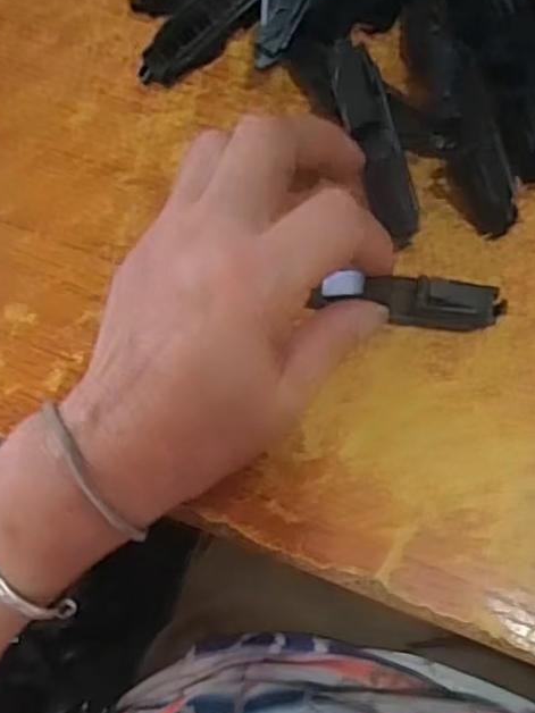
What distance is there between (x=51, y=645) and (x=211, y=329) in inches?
19.88

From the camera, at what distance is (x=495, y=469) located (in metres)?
0.286

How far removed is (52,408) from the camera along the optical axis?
0.871 ft

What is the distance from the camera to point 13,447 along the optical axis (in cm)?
26.2

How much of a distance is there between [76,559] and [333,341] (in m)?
0.122

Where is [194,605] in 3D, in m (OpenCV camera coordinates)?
(-0.044, 0.150, 0.435)

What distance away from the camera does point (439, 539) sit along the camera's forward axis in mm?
282

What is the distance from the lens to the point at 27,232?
1.109ft

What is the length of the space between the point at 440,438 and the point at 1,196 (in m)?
0.216

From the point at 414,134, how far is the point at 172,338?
150 millimetres

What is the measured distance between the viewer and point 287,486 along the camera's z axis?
29.5 centimetres

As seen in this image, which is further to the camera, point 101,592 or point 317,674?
point 101,592

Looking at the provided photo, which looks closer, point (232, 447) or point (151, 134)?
point (232, 447)

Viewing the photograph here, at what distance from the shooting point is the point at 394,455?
29.4 cm

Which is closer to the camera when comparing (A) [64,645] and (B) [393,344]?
(B) [393,344]

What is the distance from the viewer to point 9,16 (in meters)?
0.371

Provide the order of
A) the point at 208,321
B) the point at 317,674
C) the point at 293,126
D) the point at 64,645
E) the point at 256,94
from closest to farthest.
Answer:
1. the point at 208,321
2. the point at 293,126
3. the point at 256,94
4. the point at 317,674
5. the point at 64,645

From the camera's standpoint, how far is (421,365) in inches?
11.91

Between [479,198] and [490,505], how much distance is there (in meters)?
0.123

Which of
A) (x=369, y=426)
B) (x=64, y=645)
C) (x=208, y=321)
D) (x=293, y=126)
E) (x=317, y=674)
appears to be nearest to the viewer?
(x=208, y=321)

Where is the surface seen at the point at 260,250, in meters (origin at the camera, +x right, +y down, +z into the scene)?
(-0.002, -0.032, 0.240)

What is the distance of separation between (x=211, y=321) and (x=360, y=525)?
107 millimetres

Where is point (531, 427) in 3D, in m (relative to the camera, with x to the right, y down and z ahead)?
(0.105, 0.028, 0.289)
